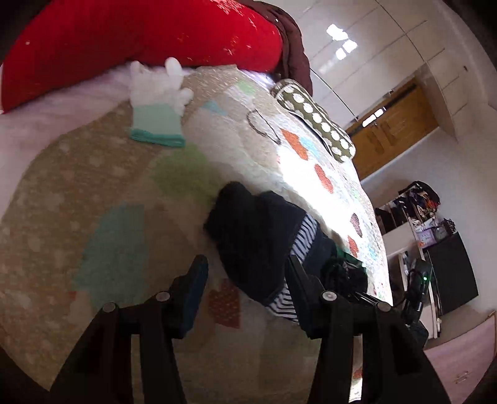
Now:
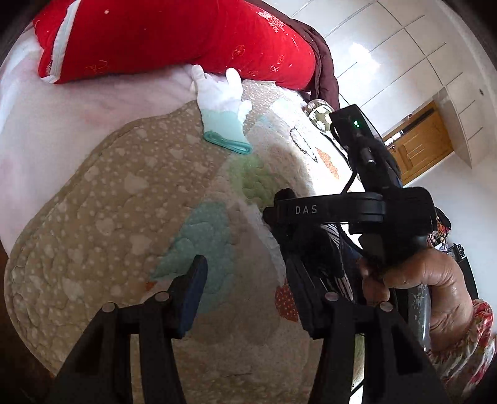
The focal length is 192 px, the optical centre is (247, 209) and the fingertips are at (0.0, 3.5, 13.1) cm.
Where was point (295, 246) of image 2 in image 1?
[236, 243]
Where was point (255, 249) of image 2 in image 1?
[179, 252]
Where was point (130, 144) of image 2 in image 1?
[52, 162]
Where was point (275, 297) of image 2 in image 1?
[208, 303]
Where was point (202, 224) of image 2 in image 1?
[114, 232]
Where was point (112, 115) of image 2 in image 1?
[44, 134]
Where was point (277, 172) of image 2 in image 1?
[221, 161]
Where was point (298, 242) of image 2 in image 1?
[241, 238]
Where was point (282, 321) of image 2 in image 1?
[217, 328]
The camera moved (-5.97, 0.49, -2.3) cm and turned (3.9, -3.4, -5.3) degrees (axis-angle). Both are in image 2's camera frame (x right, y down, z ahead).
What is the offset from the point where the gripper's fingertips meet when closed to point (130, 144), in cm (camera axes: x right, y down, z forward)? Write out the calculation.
Match in image 1: (52, 162)
Lens distortion: too large to triangulate
Depth ~ 12.8 cm
Right of the camera ~ -9.5 cm
Down from the camera ~ -5.2 cm
From the fingertips = (right, down, depth) - fingertips = (-9.5, -5.2, 12.8) - (0.0, 3.5, 13.1) = (-9.5, -8.7, -0.3) cm
Is that point where the fingertips would close? no
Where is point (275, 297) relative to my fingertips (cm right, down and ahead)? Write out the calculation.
Match in image 1: (208, 303)
Lens distortion: too large to triangulate
Depth ~ 16.6 cm
Right of the camera ~ 2.7 cm
Down from the camera ~ 8.4 cm
From the fingertips = (right, down, depth) - fingertips = (2.7, 8.4, 16.6) - (0.0, 3.5, 13.1) = (2.7, 4.9, 3.5) cm
Is that point where the fingertips would close? no
